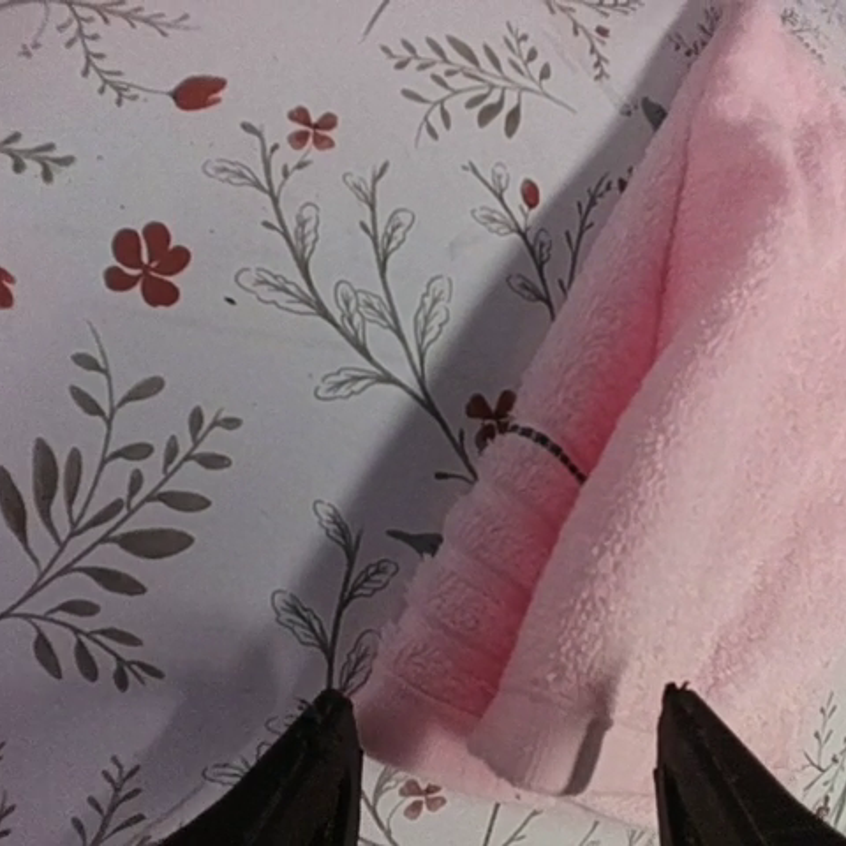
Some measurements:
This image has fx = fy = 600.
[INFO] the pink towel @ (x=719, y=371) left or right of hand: right
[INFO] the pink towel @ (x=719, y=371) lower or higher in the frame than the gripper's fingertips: higher
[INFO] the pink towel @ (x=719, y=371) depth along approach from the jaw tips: 5.2 cm
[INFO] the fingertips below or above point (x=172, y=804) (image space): above
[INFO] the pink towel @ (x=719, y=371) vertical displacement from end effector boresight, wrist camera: up 4.3 cm
